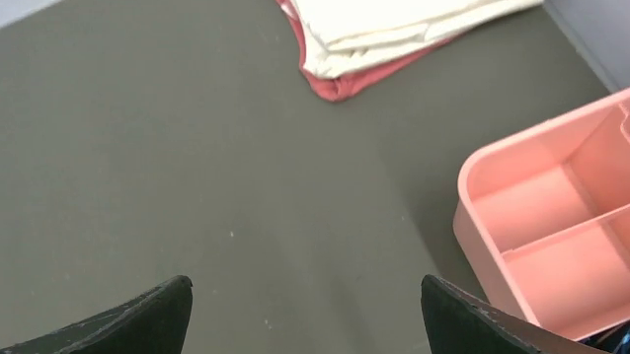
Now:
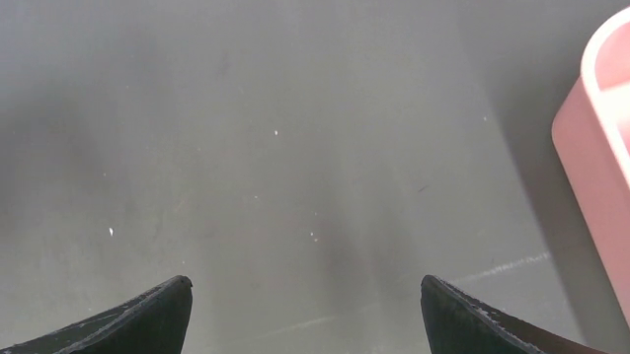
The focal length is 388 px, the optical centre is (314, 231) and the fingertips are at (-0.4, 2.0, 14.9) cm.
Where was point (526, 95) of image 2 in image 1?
[432, 199]
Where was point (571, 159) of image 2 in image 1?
[467, 249]
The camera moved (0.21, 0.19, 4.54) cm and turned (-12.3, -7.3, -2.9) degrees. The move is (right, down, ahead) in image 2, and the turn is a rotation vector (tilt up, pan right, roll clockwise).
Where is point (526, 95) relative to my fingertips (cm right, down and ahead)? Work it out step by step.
Same point in image 1: (432, 199)
Lens distortion: small, but the point shifts too little to triangulate reliably
Depth ≈ 25.1 cm
Right of the camera ≈ 13.9 cm
Down from the camera ≈ -8.9 cm
From the fingertips = (right, down, depth) − fingertips = (13.9, -8.9, 25.1) − (-0.4, 2.0, 14.9) = (14.3, -10.9, 10.2) cm
Between the fingers? no
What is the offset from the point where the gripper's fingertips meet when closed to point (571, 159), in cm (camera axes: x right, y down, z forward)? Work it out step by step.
Same point in image 1: (467, 249)
Lens distortion: small
With the camera's turn undone = (467, 249) rotated by (12.3, 7.3, 2.9) degrees = (531, 173)
Shift in x = 531 − 571 = -40 px
Pixels from centre = 531 − 314 = 217 px
Depth = (focal length × move right − pixels from centre × move ahead) ÷ shift = (388 × 0.21 − 217 × 4.54) ÷ (-40) = (81.48 − 985.18) ÷ (-40) = -903.7 ÷ (-40) = 22.6 cm
Right of the camera = (x − centre x) × depth ÷ focal length = (571 − 314) × 22.6 ÷ 388 = 15.0 cm
Down from the camera = (y − centre y) × depth ÷ focal length = (159 − 231) × 22.6 ÷ 388 = -4.2 cm
From the fingertips = (right, down, depth) − fingertips = (15.0, -4.2, 22.6) − (-0.4, 2.0, 14.9) = (15.4, -6.2, 7.7) cm
Between the fingers? no
